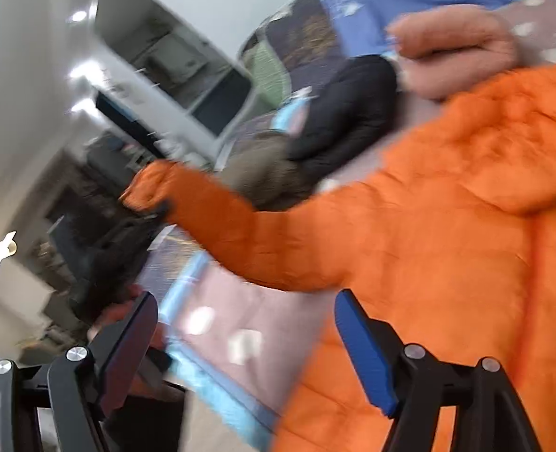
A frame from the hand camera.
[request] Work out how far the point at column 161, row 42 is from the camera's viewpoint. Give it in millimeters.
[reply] Its depth is about 3140mm.
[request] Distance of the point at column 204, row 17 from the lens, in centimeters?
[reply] Close to 153.3cm.
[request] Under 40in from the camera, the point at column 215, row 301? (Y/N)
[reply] Y
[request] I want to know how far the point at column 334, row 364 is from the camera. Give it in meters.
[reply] Approximately 0.263m.
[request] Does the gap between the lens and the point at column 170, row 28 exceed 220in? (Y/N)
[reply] N
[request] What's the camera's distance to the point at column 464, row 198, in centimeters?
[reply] 26.2cm, roughly.
